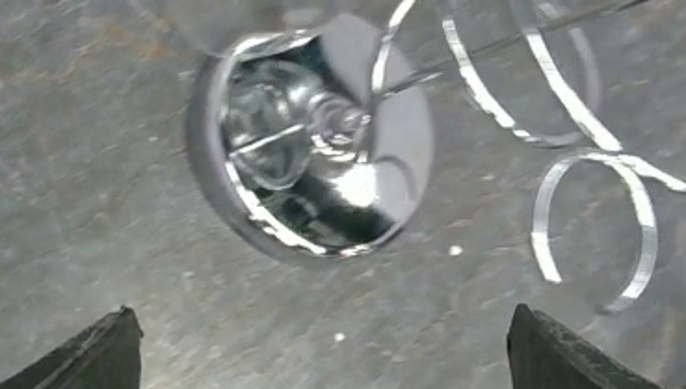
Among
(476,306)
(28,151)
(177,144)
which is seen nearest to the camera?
(28,151)

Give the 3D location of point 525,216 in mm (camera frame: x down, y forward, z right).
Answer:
(15, 533, 120)

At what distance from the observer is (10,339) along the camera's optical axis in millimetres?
361

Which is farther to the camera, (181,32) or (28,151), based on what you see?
(181,32)

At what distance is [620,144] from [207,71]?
32.3 centimetres

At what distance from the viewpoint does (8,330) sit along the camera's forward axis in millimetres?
361

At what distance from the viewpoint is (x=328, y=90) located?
1.451 ft

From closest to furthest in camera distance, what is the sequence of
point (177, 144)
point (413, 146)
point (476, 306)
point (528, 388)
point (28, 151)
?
1. point (528, 388)
2. point (28, 151)
3. point (177, 144)
4. point (413, 146)
5. point (476, 306)

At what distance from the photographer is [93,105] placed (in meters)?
0.393

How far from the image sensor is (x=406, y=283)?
0.477 m

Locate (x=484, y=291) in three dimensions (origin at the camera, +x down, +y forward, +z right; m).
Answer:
(0.061, 0.507, 0.089)

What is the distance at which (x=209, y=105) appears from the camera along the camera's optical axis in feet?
1.342

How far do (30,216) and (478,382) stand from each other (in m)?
0.282

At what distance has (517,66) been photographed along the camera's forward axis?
0.545 m

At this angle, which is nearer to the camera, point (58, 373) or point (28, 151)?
point (58, 373)

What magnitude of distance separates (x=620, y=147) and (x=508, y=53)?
121 mm

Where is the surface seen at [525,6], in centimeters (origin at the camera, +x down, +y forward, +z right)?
(-12.8, 55.5, 12.4)

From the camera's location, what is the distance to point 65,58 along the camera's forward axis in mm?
389

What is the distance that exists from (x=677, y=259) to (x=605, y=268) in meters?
0.081

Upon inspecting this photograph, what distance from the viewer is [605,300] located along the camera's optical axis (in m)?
0.564

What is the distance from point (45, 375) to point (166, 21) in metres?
0.336

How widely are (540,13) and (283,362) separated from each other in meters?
0.303

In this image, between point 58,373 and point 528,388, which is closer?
point 58,373
